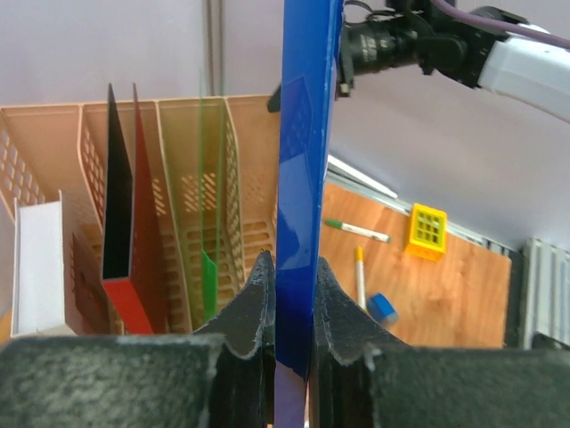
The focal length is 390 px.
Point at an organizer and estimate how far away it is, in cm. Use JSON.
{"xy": [47, 142], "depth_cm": 45.0}
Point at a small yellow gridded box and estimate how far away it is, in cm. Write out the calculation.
Pixel: (425, 245)
Endpoints: (409, 229), (446, 236)
Size in the image = √((446 − 409)² + (236 − 229)²) = 38 px
Actual size ≈ 7.0 cm
Depth = focal length × actual size / size in the image = 390 × 7.0 / 38 = 71.8 cm
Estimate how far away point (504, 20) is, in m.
0.384
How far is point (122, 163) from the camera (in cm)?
35.0
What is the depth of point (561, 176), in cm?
66.6
